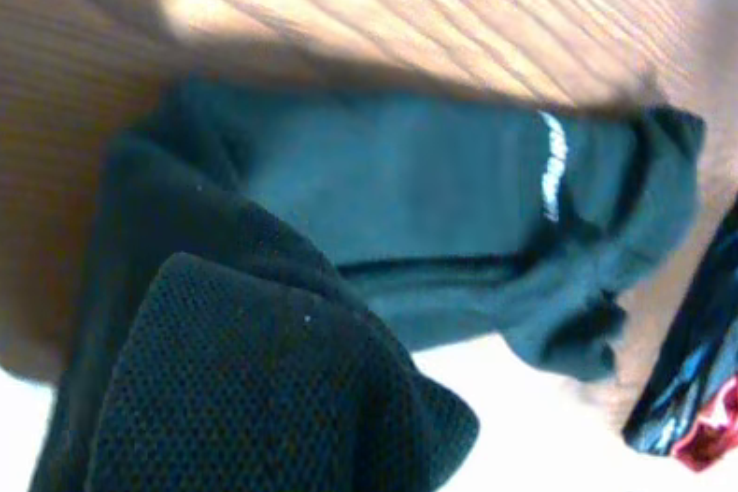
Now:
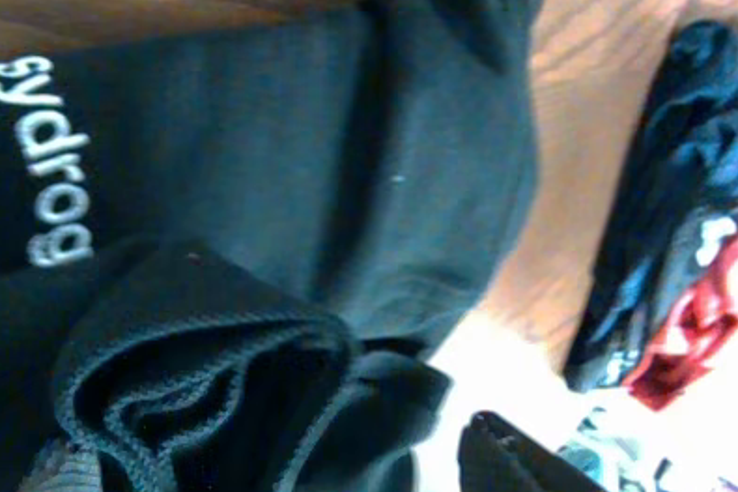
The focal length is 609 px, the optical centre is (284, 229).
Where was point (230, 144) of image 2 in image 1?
[589, 161]
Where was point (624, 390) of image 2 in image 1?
[672, 454]
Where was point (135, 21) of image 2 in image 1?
[558, 108]
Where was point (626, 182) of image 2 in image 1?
[695, 287]
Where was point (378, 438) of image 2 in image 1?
[597, 326]
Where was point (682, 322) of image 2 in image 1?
[726, 402]
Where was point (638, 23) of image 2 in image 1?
[718, 177]
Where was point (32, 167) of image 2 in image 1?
[548, 148]
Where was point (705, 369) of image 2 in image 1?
out of view
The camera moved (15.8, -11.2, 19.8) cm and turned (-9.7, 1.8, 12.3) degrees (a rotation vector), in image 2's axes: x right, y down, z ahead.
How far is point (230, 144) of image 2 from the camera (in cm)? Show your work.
Match in image 1: (589, 161)
Lens distortion: small
Without the rotation = (589, 161) rotated by (9.7, -1.8, -12.3) degrees = (545, -8)
Parallax in x = 545 - 230 = 315 px
Pixels from centre = 545 - 284 = 261 px
Depth = (focal length · move right - pixels from centre · move ahead) / parallax = (609 · 15.8 - 261 · 19.8) / 315 = (9622.2 - 5167.8) / 315 = 4454.4 / 315 = 14.1 cm
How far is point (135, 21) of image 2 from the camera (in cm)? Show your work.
Match in image 1: (558, 108)
Lens distortion: small
Without the rotation = (558, 108) rotated by (9.7, -1.8, -12.3) degrees = (506, -58)
Parallax in x = 506 - 135 = 371 px
Pixels from centre = 506 - 284 = 222 px
Depth = (focal length · move right - pixels from centre · move ahead) / parallax = (609 · 15.8 - 222 · 19.8) / 371 = (9622.2 - 4395.6) / 371 = 5226.6 / 371 = 14.1 cm
